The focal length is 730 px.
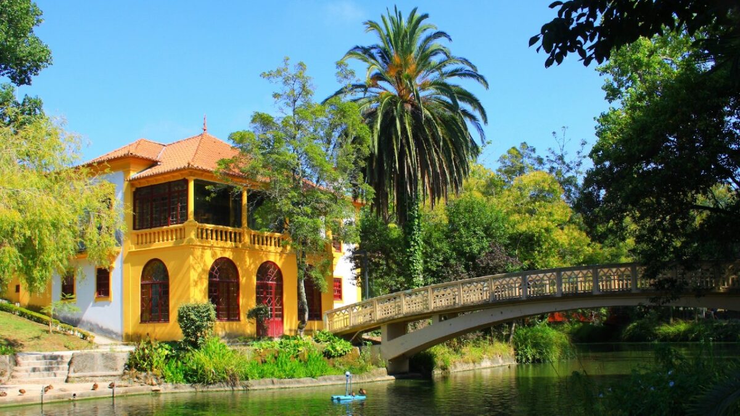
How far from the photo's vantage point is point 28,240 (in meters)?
23.1

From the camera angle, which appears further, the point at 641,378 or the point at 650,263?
the point at 650,263

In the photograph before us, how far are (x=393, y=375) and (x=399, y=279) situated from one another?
6.30 metres

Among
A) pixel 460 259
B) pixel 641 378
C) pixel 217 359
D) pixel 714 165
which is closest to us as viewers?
pixel 641 378

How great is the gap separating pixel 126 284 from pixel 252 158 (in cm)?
835

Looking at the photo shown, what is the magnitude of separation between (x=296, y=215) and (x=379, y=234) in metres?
8.87

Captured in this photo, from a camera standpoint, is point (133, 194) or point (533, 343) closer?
point (133, 194)

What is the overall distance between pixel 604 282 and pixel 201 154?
18100mm

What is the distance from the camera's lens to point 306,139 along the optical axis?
2950cm

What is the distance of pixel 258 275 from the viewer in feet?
109

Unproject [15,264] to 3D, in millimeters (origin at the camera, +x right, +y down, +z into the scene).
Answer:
(-10732, 1700, 22156)

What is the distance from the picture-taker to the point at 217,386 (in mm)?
24750

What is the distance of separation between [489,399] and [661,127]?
972 centimetres

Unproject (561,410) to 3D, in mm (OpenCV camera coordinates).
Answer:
(5011, 5293, 19141)

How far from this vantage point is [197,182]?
106ft

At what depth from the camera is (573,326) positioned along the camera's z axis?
50781mm

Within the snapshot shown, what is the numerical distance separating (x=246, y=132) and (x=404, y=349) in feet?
35.6

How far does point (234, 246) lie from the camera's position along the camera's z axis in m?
32.0

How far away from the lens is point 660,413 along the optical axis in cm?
1151

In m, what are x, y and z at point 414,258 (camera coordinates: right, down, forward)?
(2.04, 2.34, 33.81)

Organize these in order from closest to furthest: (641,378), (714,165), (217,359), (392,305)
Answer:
(641,378) → (714,165) → (217,359) → (392,305)

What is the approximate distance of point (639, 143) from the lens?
1959 cm

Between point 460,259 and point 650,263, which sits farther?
point 460,259
